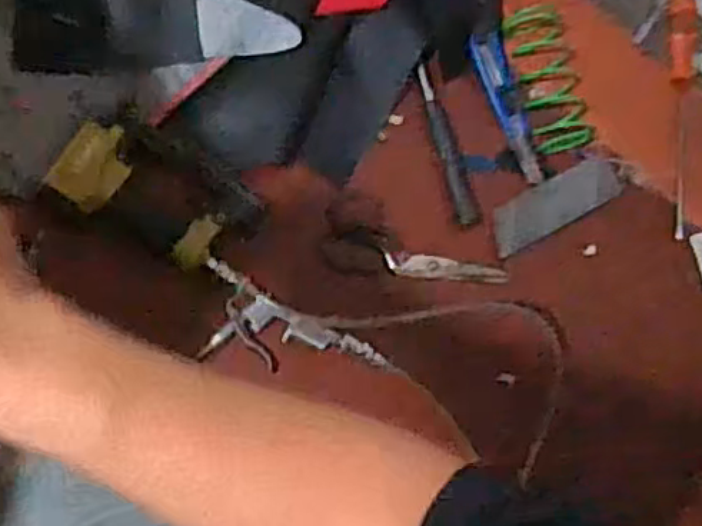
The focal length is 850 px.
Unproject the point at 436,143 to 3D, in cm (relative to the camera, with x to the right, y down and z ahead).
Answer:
(8.5, -12.0, 90.4)

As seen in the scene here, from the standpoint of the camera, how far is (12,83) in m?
0.82

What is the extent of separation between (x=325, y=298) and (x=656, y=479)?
378 mm

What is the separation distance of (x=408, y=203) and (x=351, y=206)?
60 millimetres

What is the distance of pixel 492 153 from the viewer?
2.980ft

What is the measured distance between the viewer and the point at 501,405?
0.87 meters

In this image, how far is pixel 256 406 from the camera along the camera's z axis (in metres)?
0.32

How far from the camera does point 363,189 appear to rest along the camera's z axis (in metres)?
0.88

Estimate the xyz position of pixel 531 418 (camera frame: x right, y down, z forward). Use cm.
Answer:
(17.9, 15.6, 86.8)

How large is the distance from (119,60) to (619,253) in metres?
0.54

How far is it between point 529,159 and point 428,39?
0.527 ft

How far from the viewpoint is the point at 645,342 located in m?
0.92

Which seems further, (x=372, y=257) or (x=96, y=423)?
(x=372, y=257)

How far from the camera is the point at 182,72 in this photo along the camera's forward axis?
836 mm

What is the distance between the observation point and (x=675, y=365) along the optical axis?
36.15 inches

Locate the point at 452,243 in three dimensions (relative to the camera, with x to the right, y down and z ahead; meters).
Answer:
(0.101, -0.018, 0.890)

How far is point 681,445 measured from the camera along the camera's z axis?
889 millimetres

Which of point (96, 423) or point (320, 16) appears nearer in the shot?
point (96, 423)

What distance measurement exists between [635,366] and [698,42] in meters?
0.36

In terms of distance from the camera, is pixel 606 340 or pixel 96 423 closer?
pixel 96 423

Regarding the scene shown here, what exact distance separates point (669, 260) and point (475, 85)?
0.28 meters
